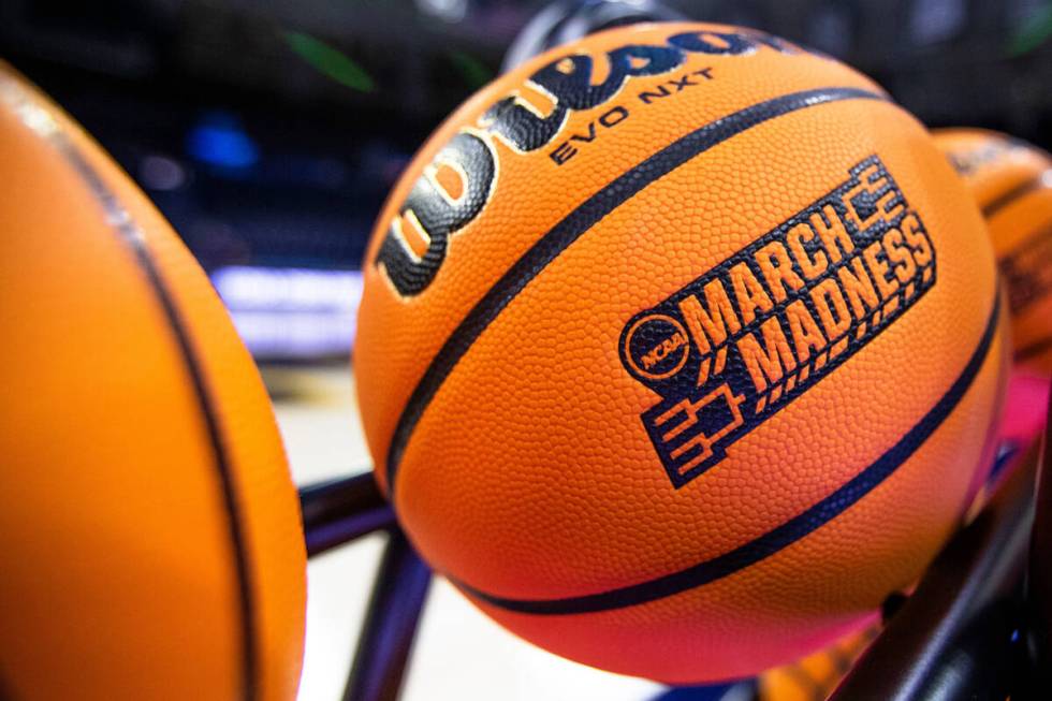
how far is it pixel (852, 323) to the basketball at pixel (682, 351)
(in cm) Roughly is fine. Format: JSON
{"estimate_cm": 6}
Pixel (472, 501): less than 70cm from camera? Format: JSON
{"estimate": true}
The basketball at pixel (682, 351) — depth in cm? Roughly is fine. Format: JSON
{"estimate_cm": 30}
Give the 3D distance separating pixel (665, 350) and pixel (472, 501). (in cm) Roughly is fine. Format: JSON
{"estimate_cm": 9}
From this vantage point, how far off is pixel (665, 350) in cm? Roughly is fine. Format: JSON
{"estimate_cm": 30}
Estimate the camera's range to pixel (674, 150). (in cm) Roughly is fine. Format: JSON
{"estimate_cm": 33}
